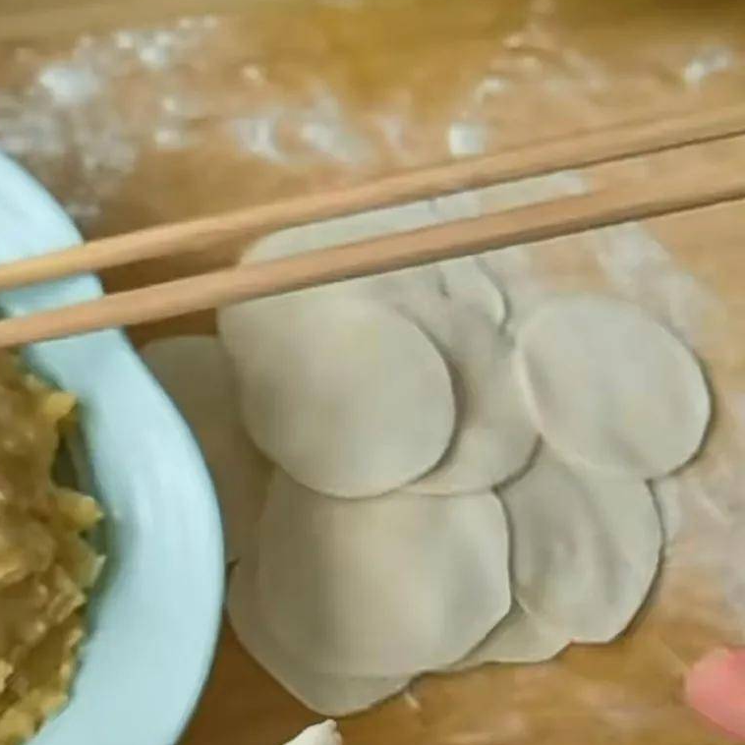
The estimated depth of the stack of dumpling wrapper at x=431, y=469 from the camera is 29 inches.
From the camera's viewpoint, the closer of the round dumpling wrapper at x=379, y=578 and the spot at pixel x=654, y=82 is the round dumpling wrapper at x=379, y=578.
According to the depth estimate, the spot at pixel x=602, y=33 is 33 inches from the camera.
